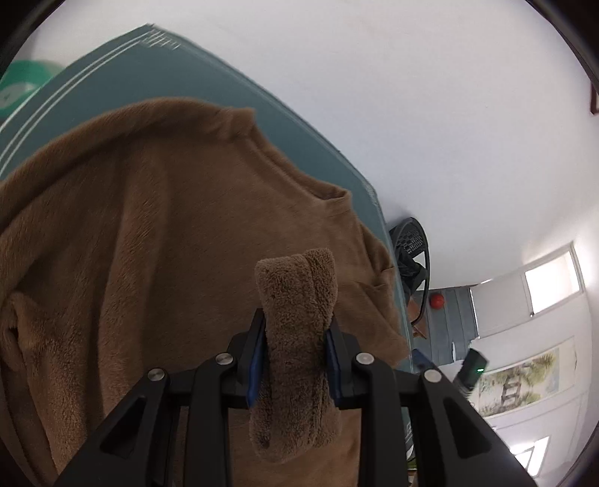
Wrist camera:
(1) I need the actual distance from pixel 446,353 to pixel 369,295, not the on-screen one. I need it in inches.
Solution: About 113.1 in
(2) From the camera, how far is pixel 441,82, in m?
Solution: About 0.337 m
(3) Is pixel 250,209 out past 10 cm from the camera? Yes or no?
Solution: Yes
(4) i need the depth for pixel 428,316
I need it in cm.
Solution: About 241.2 cm
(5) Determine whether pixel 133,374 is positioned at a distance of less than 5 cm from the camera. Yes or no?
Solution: No
